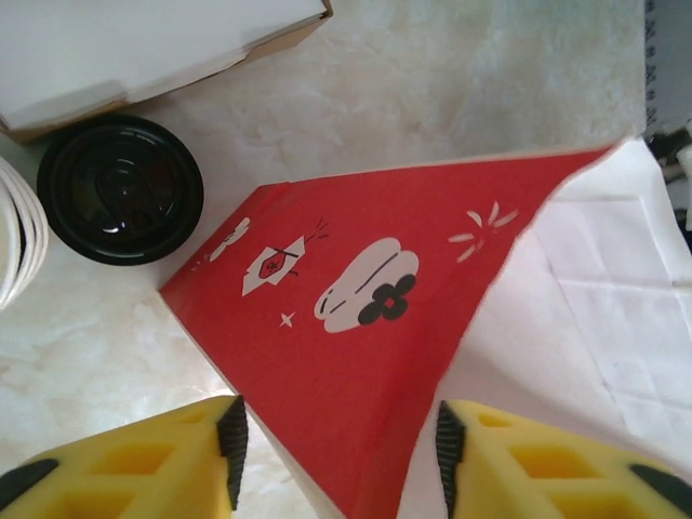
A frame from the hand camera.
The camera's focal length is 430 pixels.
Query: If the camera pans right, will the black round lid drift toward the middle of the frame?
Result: no
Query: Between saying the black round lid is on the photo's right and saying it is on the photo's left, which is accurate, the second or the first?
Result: the second
